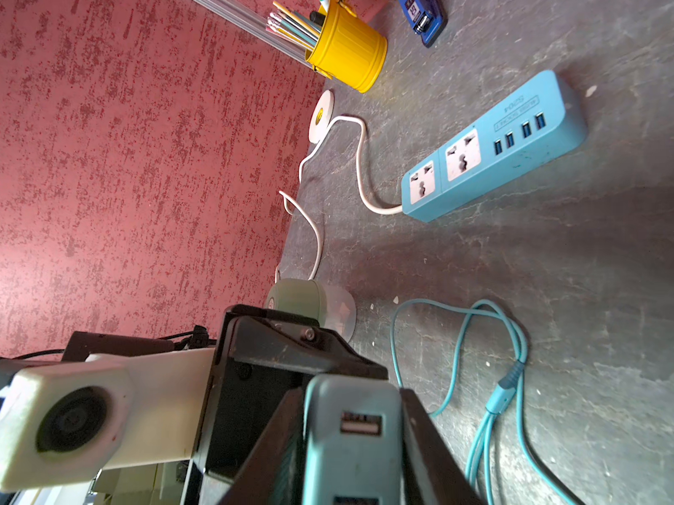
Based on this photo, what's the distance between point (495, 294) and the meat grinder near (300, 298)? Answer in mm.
224 millimeters
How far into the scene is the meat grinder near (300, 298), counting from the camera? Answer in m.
0.363 meters
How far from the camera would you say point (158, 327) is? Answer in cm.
75.0 centimeters
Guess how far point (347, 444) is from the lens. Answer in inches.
3.1 inches
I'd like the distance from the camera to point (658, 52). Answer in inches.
6.4 inches
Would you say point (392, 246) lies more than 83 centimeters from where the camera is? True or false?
False
